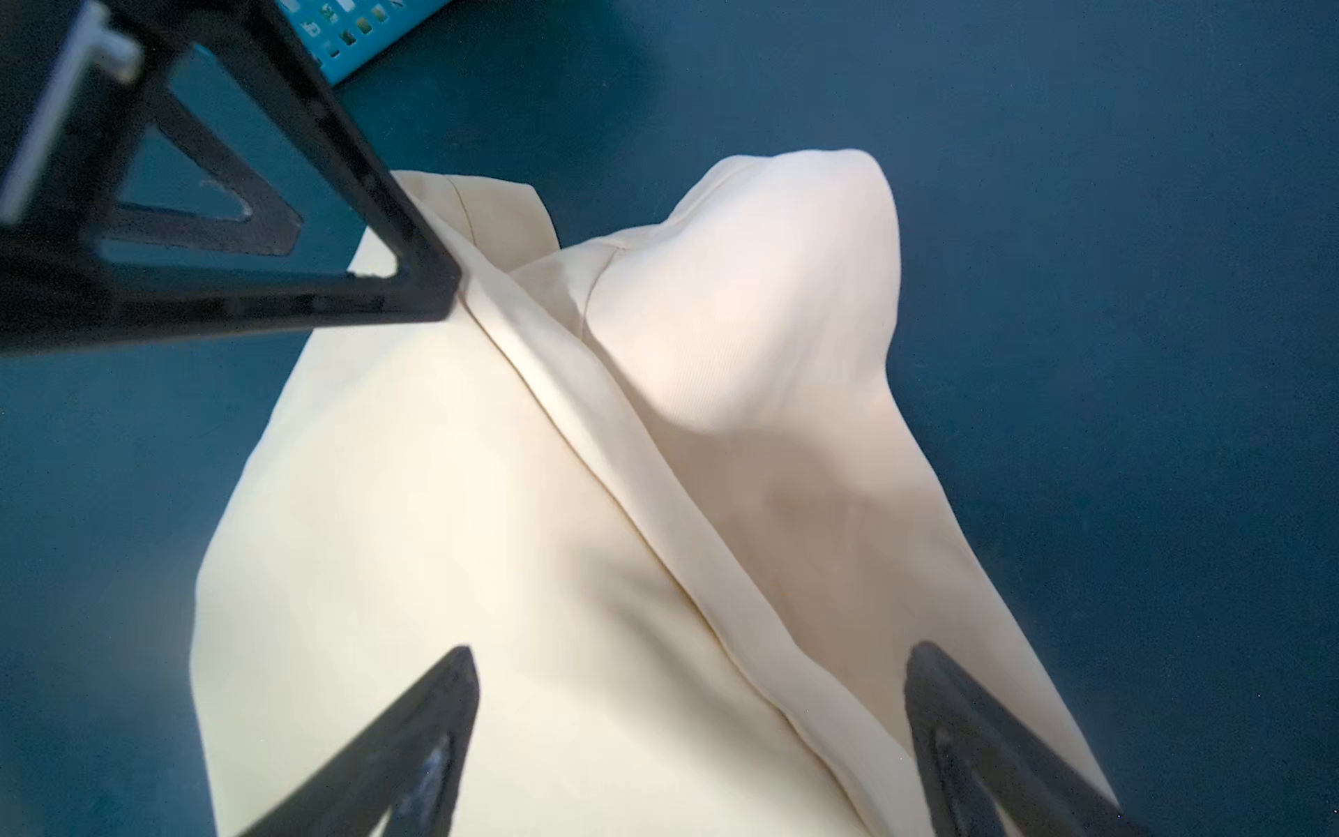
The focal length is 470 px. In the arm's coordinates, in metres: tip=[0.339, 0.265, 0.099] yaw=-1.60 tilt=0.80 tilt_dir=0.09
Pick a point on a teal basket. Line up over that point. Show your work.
Teal basket: pixel (346, 30)
Where the gripper would land: (701, 640)
Gap right in the image ≈ -0.184 m
Gap up in the image ≈ 0.276 m
Image right, in the arm's axes = (cos(yaw), sin(yaw)) = (cos(-1.60), sin(-1.60)) = (-0.029, -1.000)
Image up, in the arm's axes = (-sin(yaw), cos(yaw)) = (1.000, -0.029)
Move = gap right · image right + gap up · image up = -0.184 · (-0.029, -1.000) + 0.276 · (1.000, -0.029) = (0.281, 0.176) m
Goal = tip + move = (0.339, 0.265) + (0.281, 0.176) = (0.620, 0.441) m
Distance to move = √(0.281² + 0.176²) = 0.332 m
Lined up already (within 0.02 m)? 0.332 ≥ 0.02, so no
